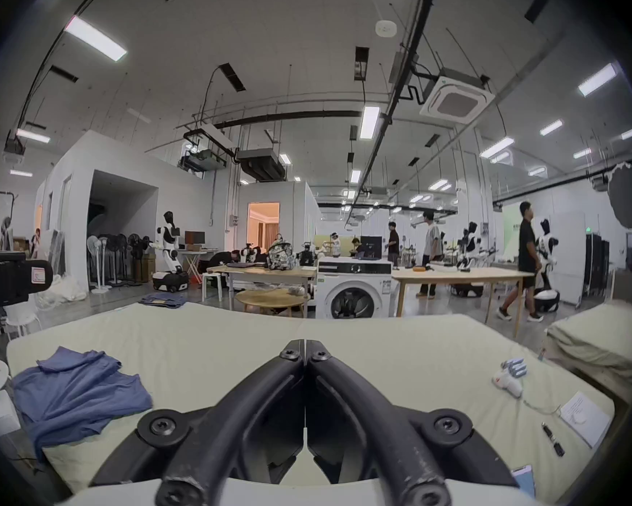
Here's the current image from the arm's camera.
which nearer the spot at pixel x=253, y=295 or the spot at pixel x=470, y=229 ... the spot at pixel x=253, y=295
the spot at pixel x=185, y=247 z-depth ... 4.8 metres
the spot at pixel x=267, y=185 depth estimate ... 6.6 metres
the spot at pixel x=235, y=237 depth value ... 6.7 metres
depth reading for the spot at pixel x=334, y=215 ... 8.4 metres
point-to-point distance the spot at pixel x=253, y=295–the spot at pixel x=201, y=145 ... 5.4 metres
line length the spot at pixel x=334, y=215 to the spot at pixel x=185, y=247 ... 5.8 metres
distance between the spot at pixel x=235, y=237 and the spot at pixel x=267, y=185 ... 2.1 metres
